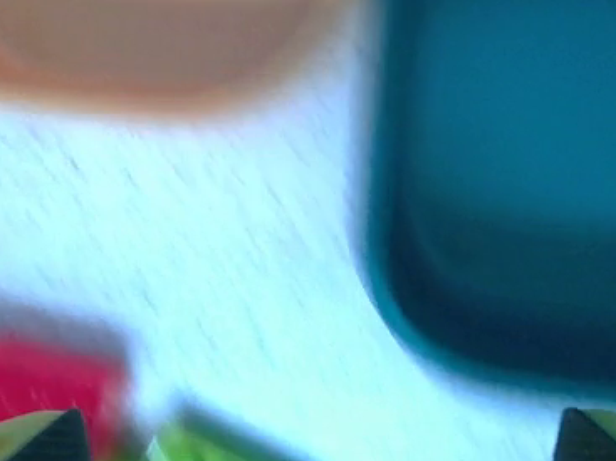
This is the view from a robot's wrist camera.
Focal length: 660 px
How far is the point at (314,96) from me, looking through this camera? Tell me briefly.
24.0 cm from the camera.
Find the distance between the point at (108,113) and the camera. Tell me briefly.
Looks like 18.7 cm.
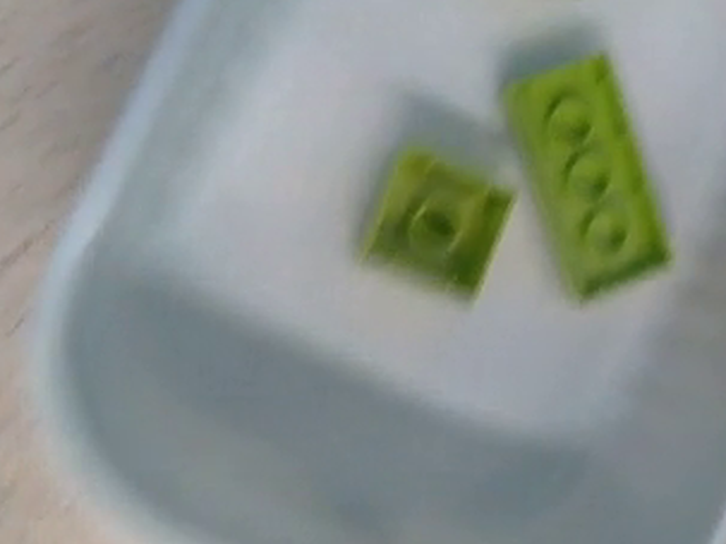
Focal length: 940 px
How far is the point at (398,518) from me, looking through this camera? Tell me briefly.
25.9 cm from the camera.
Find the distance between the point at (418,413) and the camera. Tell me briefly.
Looks like 26.1 cm.
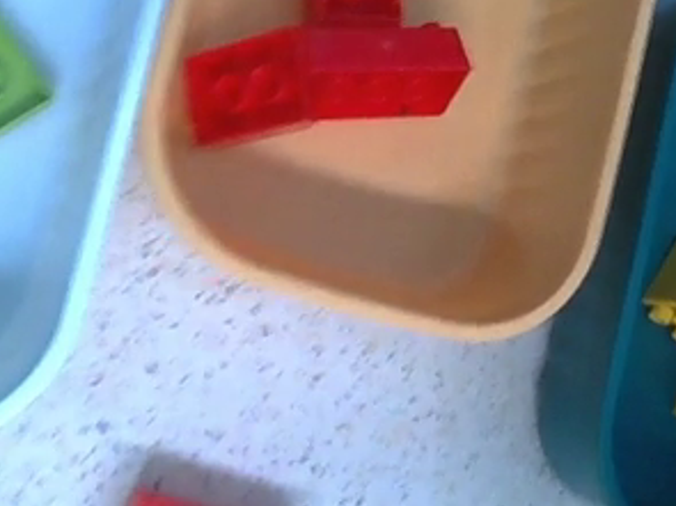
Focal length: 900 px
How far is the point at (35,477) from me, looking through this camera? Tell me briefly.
31.1 cm from the camera.
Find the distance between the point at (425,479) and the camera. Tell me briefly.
Looks like 36.1 cm.
